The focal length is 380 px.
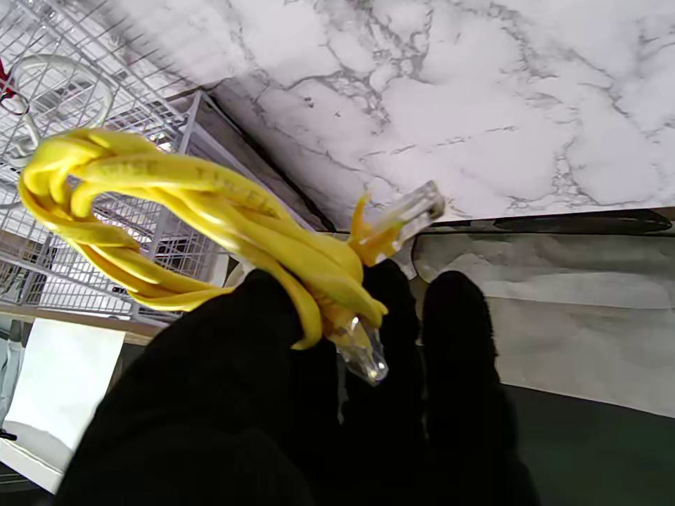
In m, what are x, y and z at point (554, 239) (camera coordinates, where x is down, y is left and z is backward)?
(-0.021, -0.357, -0.686)

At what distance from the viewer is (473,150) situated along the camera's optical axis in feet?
1.041

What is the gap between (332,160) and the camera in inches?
13.88

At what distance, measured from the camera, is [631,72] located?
0.235 m

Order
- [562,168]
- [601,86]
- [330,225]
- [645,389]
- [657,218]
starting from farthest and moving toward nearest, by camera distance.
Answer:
[657,218] > [645,389] > [330,225] > [562,168] > [601,86]

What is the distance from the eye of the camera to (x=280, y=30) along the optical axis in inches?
8.99

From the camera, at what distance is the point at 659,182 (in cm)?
32.8

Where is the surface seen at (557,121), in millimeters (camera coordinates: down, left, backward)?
(-87, -144, -276)

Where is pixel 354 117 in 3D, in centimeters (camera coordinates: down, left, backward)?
(-10.1, -1.1, -29.5)

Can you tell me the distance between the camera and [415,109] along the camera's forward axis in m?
0.281

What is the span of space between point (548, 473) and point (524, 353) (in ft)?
0.541

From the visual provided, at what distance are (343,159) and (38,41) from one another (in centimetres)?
24.4

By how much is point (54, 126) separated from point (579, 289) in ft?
2.383

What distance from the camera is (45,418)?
1.826 meters

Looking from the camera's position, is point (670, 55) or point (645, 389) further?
point (645, 389)

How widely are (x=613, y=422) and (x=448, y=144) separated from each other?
47.1 cm

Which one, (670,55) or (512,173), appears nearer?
(670,55)

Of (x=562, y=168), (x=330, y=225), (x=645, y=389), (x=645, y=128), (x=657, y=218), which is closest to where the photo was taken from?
(x=645, y=128)

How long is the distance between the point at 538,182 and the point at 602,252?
391 millimetres

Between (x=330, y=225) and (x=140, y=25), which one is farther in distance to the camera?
(x=330, y=225)

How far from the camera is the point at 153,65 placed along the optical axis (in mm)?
264

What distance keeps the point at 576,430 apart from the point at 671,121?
0.443 m

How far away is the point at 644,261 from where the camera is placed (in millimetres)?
622
